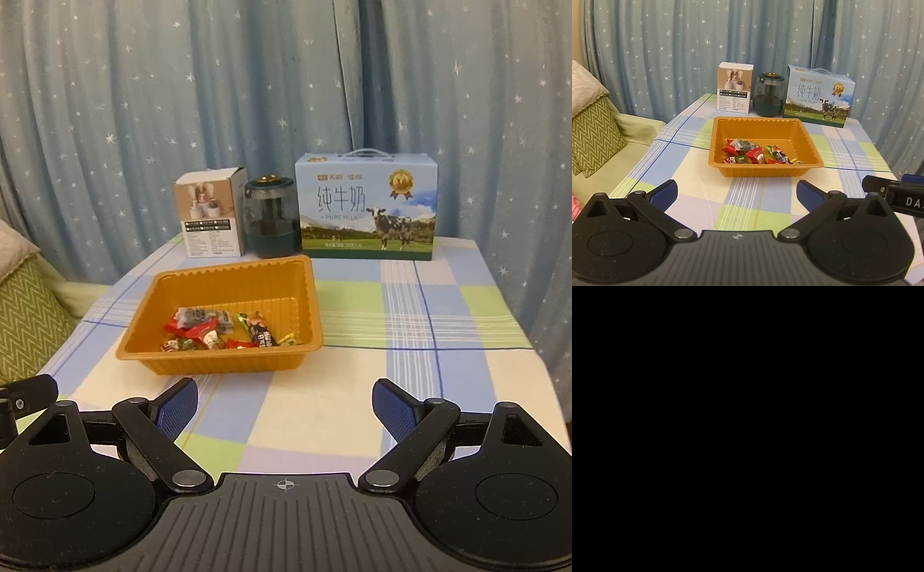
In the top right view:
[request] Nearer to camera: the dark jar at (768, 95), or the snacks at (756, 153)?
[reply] The snacks
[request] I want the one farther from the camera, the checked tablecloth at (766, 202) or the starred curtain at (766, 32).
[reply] The starred curtain
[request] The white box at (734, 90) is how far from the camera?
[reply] Approximately 0.694 m
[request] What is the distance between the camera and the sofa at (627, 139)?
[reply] Approximately 1.038 m
